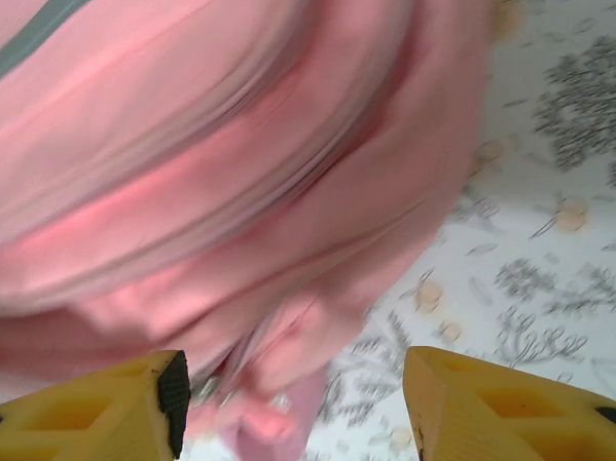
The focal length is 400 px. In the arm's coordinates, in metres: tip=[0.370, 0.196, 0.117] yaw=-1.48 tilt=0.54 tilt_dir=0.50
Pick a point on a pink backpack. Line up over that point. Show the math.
Pink backpack: pixel (180, 162)
Going straight down, the gripper lands at: (341, 299)
Gap right in the picture ~ -0.049 m
Gap up in the picture ~ 0.058 m
Picture right, in the arm's axes = (cos(yaw), sin(yaw)) = (cos(-1.48), sin(-1.48)) = (0.091, -0.996)
Picture up, in the arm's axes = (-sin(yaw), cos(yaw)) = (0.996, 0.091)
Move = gap right * picture right + gap up * picture up = -0.049 * (0.091, -0.996) + 0.058 * (0.996, 0.091) = (0.053, 0.054) m
New position = tip + move = (0.370, 0.196) + (0.053, 0.054) = (0.423, 0.250) m
Length of the move = sqrt(0.053**2 + 0.054**2) = 0.076 m
Lined up to begin with (within 0.02 m)? 0.076 >= 0.02, so no
